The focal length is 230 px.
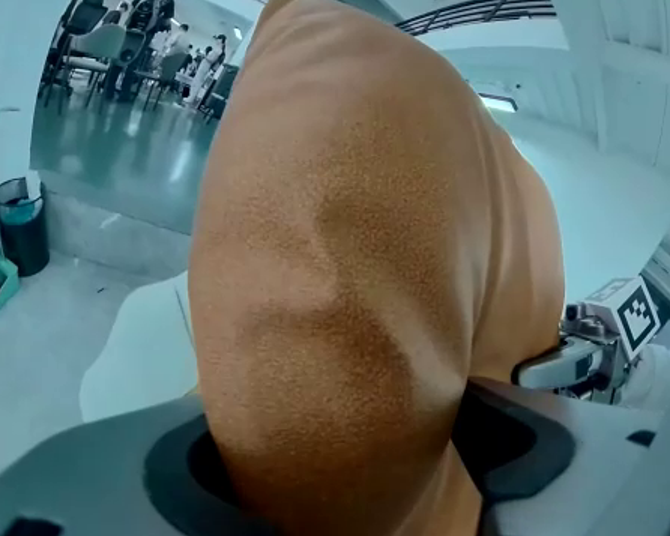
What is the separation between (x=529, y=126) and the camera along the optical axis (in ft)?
6.74

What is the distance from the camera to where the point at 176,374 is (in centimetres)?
44.8

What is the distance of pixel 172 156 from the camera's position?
4.879ft

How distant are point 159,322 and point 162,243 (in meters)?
0.60

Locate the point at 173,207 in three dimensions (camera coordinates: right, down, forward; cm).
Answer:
(-83.2, -30.6, 104.3)

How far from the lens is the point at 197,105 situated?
3.67m

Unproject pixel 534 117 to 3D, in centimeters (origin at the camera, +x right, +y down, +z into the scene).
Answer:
(256.2, -205.7, 199.7)

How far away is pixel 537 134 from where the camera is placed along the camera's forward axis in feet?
6.50

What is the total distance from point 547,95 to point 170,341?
3.62 m

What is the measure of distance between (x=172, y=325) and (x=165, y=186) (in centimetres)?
104.8

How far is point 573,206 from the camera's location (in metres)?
1.68

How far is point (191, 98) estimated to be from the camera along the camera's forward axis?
3.58 m

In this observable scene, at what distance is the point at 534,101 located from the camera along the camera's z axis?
176.1 cm

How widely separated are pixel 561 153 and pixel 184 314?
11.954 feet

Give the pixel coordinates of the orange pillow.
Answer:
(367, 340)
